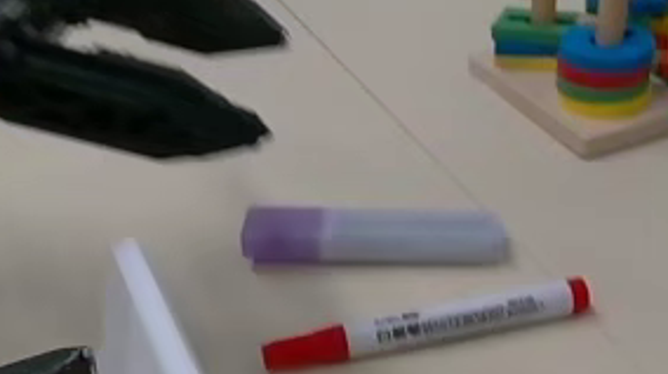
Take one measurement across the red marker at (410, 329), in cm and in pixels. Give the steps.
Actual span ≈ 13.1 cm
Opposite edges: (263, 359), (589, 294)
Apparent span = sqrt((589 - 263)^2 + (359 - 294)^2) = 332 px
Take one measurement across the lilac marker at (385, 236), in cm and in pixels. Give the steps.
Actual span ≈ 11.3 cm
Opposite edges: (243, 236), (506, 236)
Apparent span = 506 - 243 = 263 px
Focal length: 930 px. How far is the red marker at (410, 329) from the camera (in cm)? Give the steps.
Distance = focal length * actual span / apparent span = 930 * 13.1 / 332 = 36.7 cm
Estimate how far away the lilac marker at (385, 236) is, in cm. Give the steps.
Distance = focal length * actual span / apparent span = 930 * 11.3 / 263 = 40.0 cm
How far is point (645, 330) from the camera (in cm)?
35.9
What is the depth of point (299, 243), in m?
0.404
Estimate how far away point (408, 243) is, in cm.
40.0
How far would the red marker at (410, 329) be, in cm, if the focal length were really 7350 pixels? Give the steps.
Distance = focal length * actual span / apparent span = 7350 * 13.1 / 332 = 290.0 cm
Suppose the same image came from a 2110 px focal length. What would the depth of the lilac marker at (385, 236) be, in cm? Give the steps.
Distance = focal length * actual span / apparent span = 2110 * 11.3 / 263 = 90.7 cm
